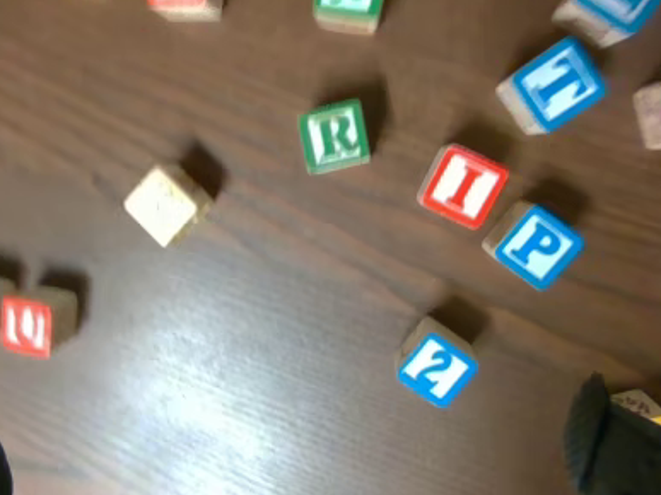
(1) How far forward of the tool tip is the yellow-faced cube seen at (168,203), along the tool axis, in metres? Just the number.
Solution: 0.197
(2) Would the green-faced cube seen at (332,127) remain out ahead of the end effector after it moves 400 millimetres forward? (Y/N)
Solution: N
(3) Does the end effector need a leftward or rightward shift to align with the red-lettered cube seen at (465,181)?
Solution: right
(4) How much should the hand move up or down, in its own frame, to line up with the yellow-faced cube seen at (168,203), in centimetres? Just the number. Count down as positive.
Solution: 2.3
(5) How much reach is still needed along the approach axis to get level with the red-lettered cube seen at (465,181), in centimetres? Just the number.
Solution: 17.5
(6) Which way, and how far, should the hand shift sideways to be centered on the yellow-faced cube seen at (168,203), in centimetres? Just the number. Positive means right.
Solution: -5.4
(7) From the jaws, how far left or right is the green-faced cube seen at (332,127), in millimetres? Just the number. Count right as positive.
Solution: 28
